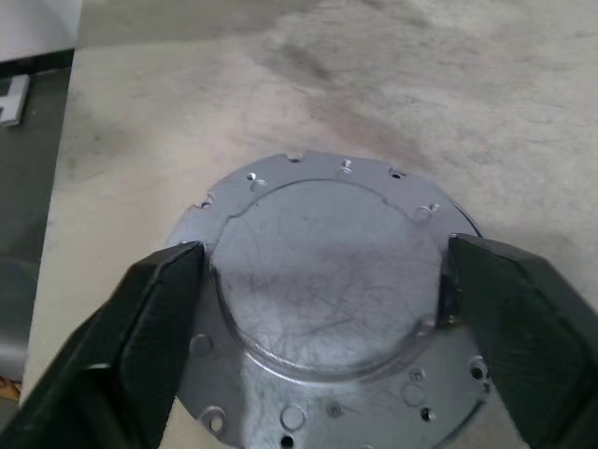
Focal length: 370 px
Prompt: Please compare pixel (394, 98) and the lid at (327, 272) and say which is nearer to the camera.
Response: The lid at (327, 272).

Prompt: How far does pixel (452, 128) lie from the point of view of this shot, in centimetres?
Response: About 15.8 centimetres.

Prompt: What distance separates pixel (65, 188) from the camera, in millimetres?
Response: About 163 millimetres.

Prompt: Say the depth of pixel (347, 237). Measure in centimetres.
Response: About 9.9 centimetres.

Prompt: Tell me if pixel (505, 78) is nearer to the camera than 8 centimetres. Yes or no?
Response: No.

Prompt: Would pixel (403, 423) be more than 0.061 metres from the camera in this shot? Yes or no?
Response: Yes.

